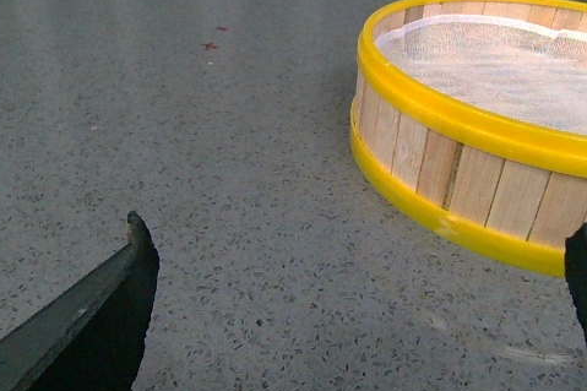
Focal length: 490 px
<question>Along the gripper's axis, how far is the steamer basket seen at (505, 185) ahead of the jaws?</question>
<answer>3.5 in</answer>
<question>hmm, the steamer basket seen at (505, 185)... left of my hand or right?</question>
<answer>right</answer>
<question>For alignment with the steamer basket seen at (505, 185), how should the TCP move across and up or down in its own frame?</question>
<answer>2.8 in right, 1.7 in down</answer>
